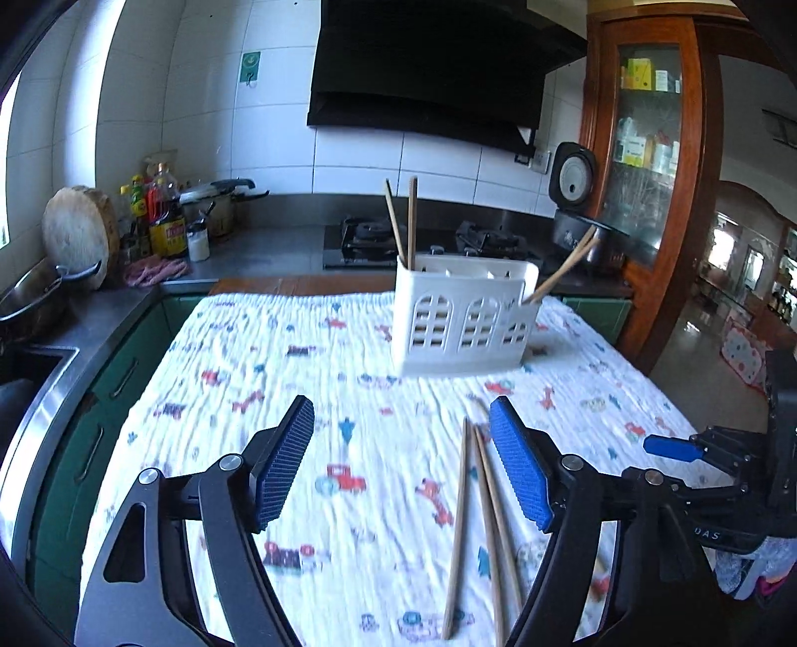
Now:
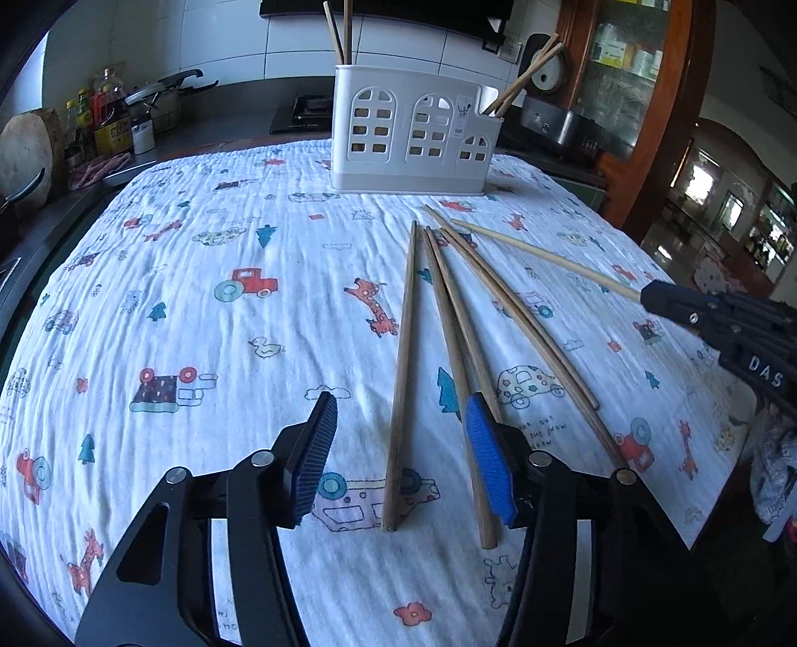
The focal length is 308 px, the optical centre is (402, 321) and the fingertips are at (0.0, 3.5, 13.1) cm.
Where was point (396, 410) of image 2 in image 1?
[451, 576]
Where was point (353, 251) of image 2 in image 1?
[419, 452]
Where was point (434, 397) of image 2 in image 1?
[475, 567]
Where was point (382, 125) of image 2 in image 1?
[440, 325]
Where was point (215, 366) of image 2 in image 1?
[328, 546]
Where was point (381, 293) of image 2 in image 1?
[441, 492]
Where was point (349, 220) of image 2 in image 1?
[413, 416]
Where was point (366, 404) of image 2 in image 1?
[433, 572]
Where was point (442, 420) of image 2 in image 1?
[479, 581]
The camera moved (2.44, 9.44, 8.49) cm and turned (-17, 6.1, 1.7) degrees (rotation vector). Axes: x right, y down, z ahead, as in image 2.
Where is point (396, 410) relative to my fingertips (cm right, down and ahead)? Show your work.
Same point in image 1: (451, 576)
Lens distortion: too large to triangulate
Depth by eye ≈ 14.4 cm
Right of the camera = (x - centre x) · depth / focal length = (396 - 402) · 14.4 / 308 = -0.3 cm
Down from the camera = (y - centre y) · depth / focal length = (410 - 321) · 14.4 / 308 = 4.2 cm
Offset = (right, down, depth) - fingertips = (-0.3, 4.2, 14.4) - (0.0, 3.5, 13.1) = (-0.3, 0.7, 1.3) cm
Is that point where the fingertips would close? maybe
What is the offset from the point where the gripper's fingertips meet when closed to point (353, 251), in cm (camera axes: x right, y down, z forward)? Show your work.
Same point in image 1: (419, 452)
Lens distortion: too large to triangulate
Depth by eye ≈ 23.0 cm
Right of the camera ≈ -3.7 cm
Down from the camera ≈ -5.4 cm
Offset = (right, down, depth) - fingertips = (-3.7, -5.4, 23.0) - (0.0, 3.5, 13.1) = (-3.7, -8.9, 9.9) cm
Is that point where the fingertips would close? no
